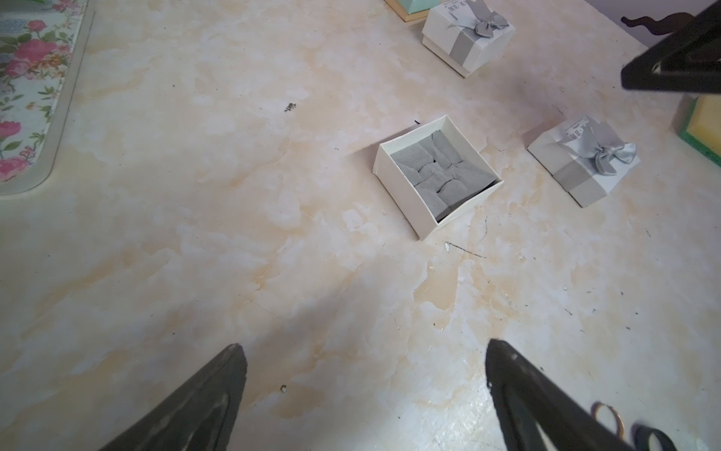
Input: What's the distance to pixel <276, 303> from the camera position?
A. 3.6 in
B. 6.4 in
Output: B.
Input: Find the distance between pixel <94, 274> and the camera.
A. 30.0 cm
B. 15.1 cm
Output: B.
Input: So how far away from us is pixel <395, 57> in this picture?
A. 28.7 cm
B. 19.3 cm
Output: A.
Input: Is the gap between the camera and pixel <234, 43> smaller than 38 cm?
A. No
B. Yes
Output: B.
